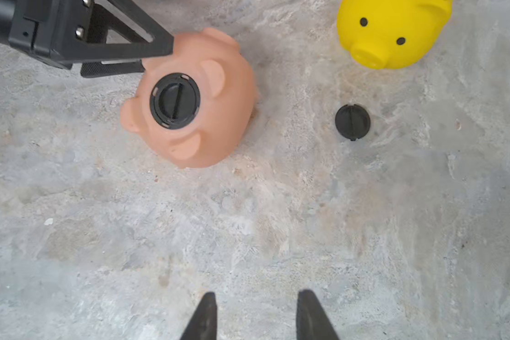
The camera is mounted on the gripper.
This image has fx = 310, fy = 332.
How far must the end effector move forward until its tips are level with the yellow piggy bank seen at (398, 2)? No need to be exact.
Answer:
Approx. 9 in
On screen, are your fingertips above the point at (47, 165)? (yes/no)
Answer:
No
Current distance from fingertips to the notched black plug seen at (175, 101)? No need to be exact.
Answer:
Approx. 7 in
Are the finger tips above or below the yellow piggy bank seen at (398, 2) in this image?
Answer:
Below
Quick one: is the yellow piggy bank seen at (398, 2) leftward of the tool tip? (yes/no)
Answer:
No
